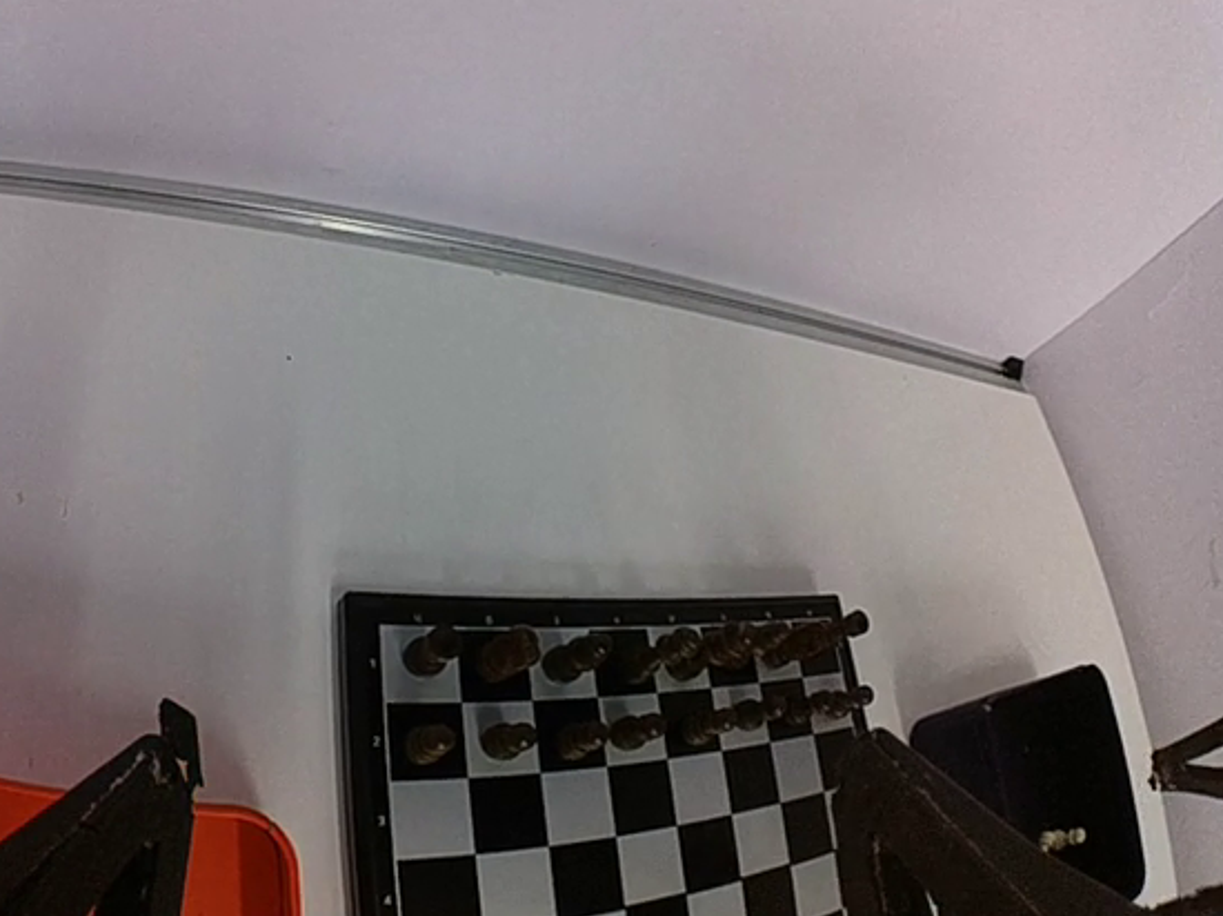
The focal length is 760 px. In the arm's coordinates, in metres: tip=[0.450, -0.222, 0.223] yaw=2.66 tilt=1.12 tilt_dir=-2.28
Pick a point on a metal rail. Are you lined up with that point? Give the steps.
Metal rail: at (5, 178)
Spot straight below the gripper: (279, 832)
Offset right in the picture ≈ -0.224 m
Offset up in the picture ≈ 0.305 m
Picture right, in the arm's axes = (cos(yaw), sin(yaw)) = (cos(2.66), sin(2.66)) = (-0.886, 0.463)
Picture up, in the arm's axes = (-sin(yaw), cos(yaw)) = (-0.463, -0.886)
Move = offset right × picture right + offset up × picture up = -0.224 × (-0.886, 0.463) + 0.305 × (-0.463, -0.886) = (0.057, -0.374) m
Goal = tip + move = (0.450, -0.222) + (0.057, -0.374) = (0.507, -0.596) m
Length of the move = √(0.057² + (-0.374)²) = 0.378 m
Lined up (within 0.02 m)? 0.378 ≥ 0.02, so no
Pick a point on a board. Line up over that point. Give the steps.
Board: at (661, 845)
Spot straight below the gripper: (279, 832)
Offset right in the picture ≈ 0.159 m
Offset up in the picture ≈ 0.000 m
Picture right, in the arm's axes = (cos(yaw), sin(yaw)) = (cos(2.66), sin(2.66)) = (-0.886, 0.463)
Picture up, in the arm's axes = (-sin(yaw), cos(yaw)) = (-0.463, -0.886)
Move = offset right × picture right + offset up × picture up = 0.159 × (-0.886, 0.463) + 0.000 × (-0.463, -0.886) = (-0.141, 0.074) m
Goal = tip + move = (0.450, -0.222) + (-0.141, 0.074) = (0.309, -0.148) m
Length of the move = √((-0.141)² + 0.074²) = 0.159 m
Lined up before the move (within 0.02 m)? 0.159 ≥ 0.02, so no
